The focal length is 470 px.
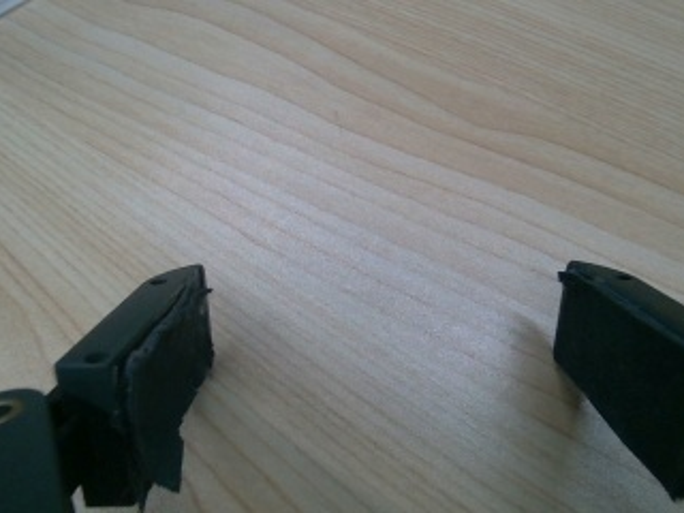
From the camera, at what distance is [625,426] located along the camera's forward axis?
0.235ft

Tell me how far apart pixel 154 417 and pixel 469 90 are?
127 millimetres

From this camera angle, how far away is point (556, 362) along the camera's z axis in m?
0.104

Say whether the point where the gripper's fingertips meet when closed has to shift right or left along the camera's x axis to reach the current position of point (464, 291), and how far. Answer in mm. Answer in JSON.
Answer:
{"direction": "right", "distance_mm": 20}

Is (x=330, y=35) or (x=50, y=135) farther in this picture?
(x=330, y=35)

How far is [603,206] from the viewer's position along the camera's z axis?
0.123 meters

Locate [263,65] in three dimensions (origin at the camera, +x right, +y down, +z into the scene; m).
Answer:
(-0.025, -0.062, 0.151)

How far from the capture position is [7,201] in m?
0.125

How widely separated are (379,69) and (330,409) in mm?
107

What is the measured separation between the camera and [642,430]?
6.8cm

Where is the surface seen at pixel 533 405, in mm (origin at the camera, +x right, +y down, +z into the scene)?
(41, 32, 99)

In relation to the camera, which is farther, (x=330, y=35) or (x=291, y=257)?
(x=330, y=35)

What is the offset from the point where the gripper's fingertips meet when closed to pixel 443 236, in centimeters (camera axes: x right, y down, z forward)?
(1.6, -1.2, 0.7)

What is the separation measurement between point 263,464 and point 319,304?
0.037m

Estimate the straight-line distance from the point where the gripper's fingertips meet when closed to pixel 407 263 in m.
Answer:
0.009

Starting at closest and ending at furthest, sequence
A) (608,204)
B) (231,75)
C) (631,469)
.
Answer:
(631,469) < (608,204) < (231,75)

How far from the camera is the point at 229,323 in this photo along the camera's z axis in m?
0.109

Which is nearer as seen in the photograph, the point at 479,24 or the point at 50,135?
the point at 50,135

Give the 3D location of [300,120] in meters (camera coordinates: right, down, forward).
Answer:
(-0.012, -0.041, 0.139)

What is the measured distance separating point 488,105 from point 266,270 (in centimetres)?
8.4

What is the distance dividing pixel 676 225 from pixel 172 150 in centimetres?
13.9

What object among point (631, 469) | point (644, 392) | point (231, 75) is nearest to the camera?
point (644, 392)

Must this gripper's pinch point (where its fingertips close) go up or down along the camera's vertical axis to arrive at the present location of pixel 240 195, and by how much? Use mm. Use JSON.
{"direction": "up", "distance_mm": 23}

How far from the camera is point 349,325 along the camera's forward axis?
108 millimetres

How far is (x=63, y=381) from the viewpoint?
0.058 metres

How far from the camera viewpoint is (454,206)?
0.406ft

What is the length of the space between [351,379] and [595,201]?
81 mm
